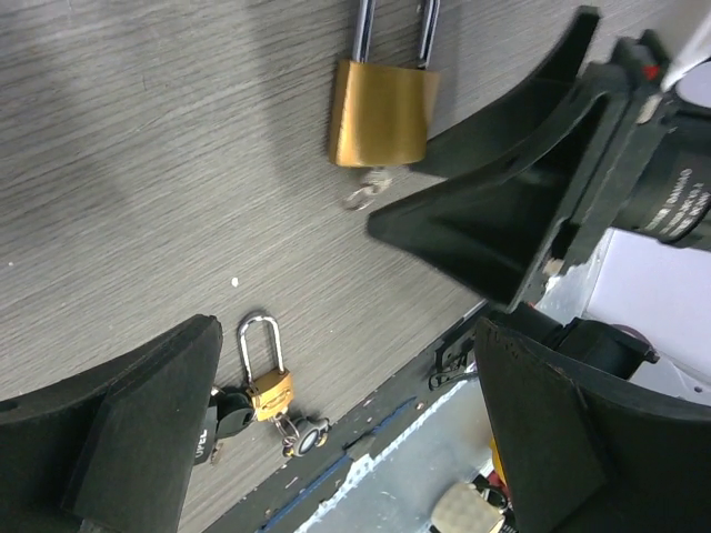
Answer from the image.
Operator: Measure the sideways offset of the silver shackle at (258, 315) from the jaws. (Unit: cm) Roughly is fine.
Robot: left by 5 cm
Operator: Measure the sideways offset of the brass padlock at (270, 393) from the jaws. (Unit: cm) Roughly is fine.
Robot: left by 5 cm
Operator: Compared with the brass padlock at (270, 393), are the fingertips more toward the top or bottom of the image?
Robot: top
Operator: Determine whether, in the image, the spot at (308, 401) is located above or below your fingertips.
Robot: below
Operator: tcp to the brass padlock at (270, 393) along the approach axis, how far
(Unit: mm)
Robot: 34 mm
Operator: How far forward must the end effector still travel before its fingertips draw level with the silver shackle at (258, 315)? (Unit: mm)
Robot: 57 mm
